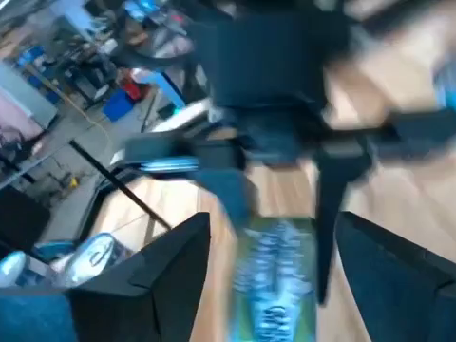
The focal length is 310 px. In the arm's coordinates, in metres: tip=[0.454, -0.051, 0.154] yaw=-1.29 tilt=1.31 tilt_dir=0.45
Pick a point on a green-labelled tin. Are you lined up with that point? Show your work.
Green-labelled tin: at (273, 302)
Where the gripper would land if it went straight down: (301, 258)
Error right in the picture: about -0.012 m
Error up in the picture: about -0.016 m
Picture right, in the arm's axes = (cos(yaw), sin(yaw)) = (cos(-1.29), sin(-1.29)) = (0.277, -0.961)
Picture up, in the arm's axes = (-sin(yaw), cos(yaw)) = (0.961, 0.277)
Move = error right * picture right + error up * picture up = -0.012 * (0.277, -0.961) + (-0.016) * (0.961, 0.277) = (-0.019, 0.007) m
Target = tip + move = (0.454, -0.051) + (-0.019, 0.007) = (0.435, -0.044) m
Distance to move = sqrt((-0.019)^2 + 0.007^2) = 0.02025 m
Lined up (within 0.02 m)? 0.02025 >= 0.02, so no
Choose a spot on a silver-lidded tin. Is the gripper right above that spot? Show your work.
Silver-lidded tin: at (102, 252)
Where the gripper would land if it went straight down: (301, 258)
Error right in the picture: about -0.250 m
Error up in the picture: about 0.140 m
Picture right, in the arm's axes = (cos(yaw), sin(yaw)) = (cos(-1.29), sin(-1.29)) = (0.277, -0.961)
Picture up, in the arm's axes = (-sin(yaw), cos(yaw)) = (0.961, 0.277)
Move = error right * picture right + error up * picture up = -0.250 * (0.277, -0.961) + 0.140 * (0.961, 0.277) = (0.065, 0.279) m
Target = tip + move = (0.454, -0.051) + (0.065, 0.279) = (0.519, 0.228) m
Distance to move = sqrt(0.065^2 + 0.279^2) = 0.286 m
Lined up (within 0.02 m)? 0.286 >= 0.02, so no
